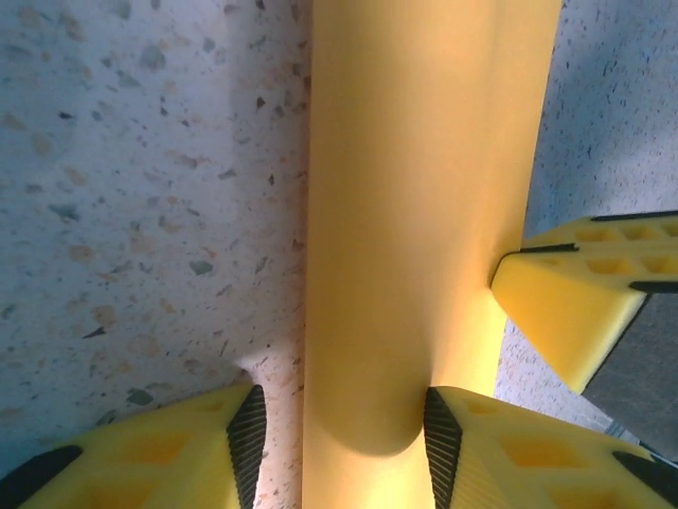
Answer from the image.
**Question:** So how far away from us is the spot at pixel 190,47 in this picture, in mm? Reply in plain English.
**Answer:** The camera is 64 mm from the spot at pixel 190,47.

**Question:** distance from the spot at pixel 584,62 to the spot at pixel 264,290, in mm? Reply in plain English.
**Answer:** It's about 145 mm.

**Question:** What's farther from the viewpoint: the spot at pixel 664,318 or the spot at pixel 126,207? Reply in plain English.
**Answer:** The spot at pixel 664,318, by depth.

**Question:** The spot at pixel 264,290 is how far from the camera, in mm? Reply in plain English.
**Answer:** Roughly 87 mm from the viewpoint.

